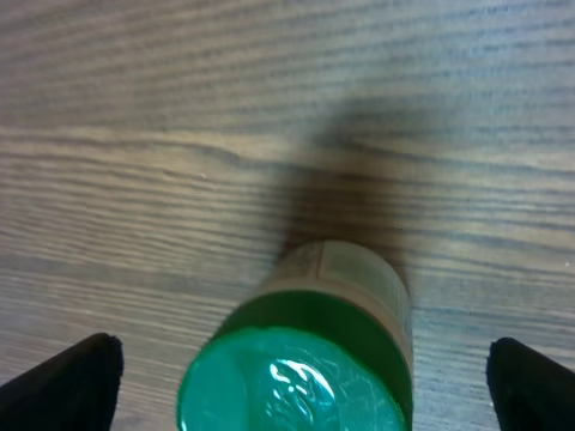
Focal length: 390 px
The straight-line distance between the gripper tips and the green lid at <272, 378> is 0.5 in.
